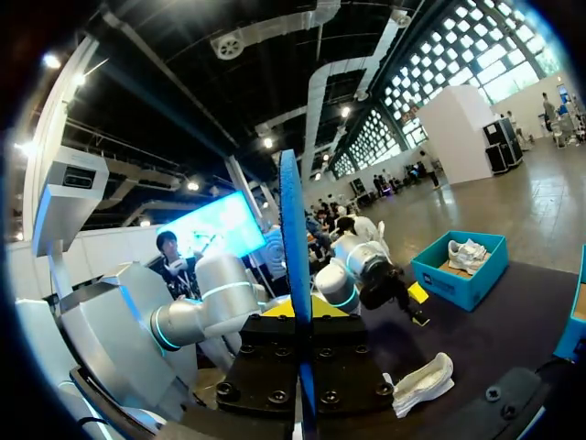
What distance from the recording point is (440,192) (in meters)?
4.59

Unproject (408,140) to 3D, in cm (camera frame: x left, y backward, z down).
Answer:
(-411.0, -638.8, -338.4)

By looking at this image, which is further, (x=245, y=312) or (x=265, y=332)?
(x=245, y=312)

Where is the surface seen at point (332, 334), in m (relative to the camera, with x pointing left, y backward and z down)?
(-0.011, -0.073, 0.046)

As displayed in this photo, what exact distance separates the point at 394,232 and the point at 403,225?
0.31 meters

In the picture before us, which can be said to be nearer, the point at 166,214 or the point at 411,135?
the point at 166,214

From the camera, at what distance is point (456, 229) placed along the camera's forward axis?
8.024ft

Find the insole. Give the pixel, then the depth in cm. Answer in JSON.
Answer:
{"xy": [293, 238], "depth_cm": 8.0}

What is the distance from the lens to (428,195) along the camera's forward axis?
5001 mm

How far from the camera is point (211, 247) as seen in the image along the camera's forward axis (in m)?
1.76

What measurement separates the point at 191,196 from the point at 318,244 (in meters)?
5.04

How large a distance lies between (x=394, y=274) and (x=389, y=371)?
35.0 centimetres

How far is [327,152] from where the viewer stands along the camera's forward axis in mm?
7622

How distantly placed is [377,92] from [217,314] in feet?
28.08

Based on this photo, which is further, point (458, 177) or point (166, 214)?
point (166, 214)

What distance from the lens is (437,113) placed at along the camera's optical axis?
3.85m

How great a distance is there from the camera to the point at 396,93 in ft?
18.16

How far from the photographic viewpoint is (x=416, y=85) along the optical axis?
4.35 metres
